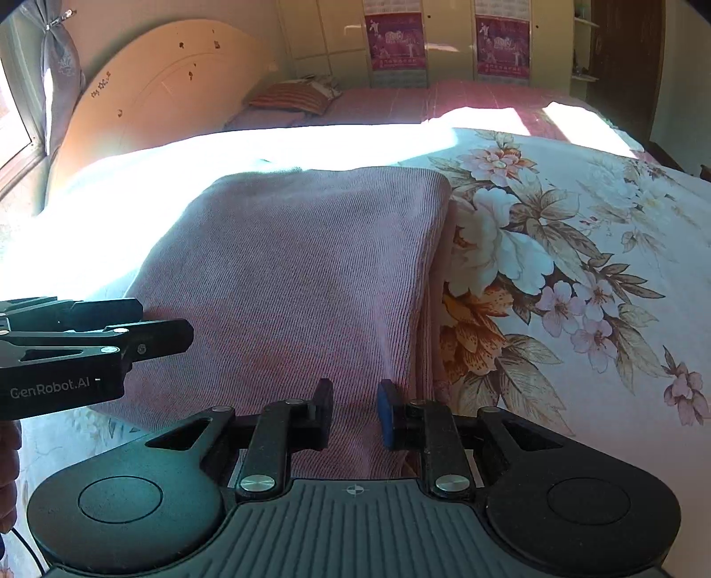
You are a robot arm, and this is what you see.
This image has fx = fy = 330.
For this image, determine the depth of the headboard at pixel (x=168, y=89). (in centimeters)
Answer: 94.4
Which is further off, the point at (x=206, y=60) or the point at (x=293, y=279)?
Answer: point at (x=206, y=60)
So how far away from us is the point at (x=627, y=384) in this picture in centimeters?
Answer: 15.2
Is the point at (x=522, y=362) nearer to the point the photo was taken from than the point at (x=557, y=82)? (Y/N)
Answer: Y
How far does the point at (x=308, y=240) lie from the point of view of this shot in centimeters?
Answer: 22.2
So how far away from us is the point at (x=145, y=62) in this picture in centimeters?
Answer: 78.0
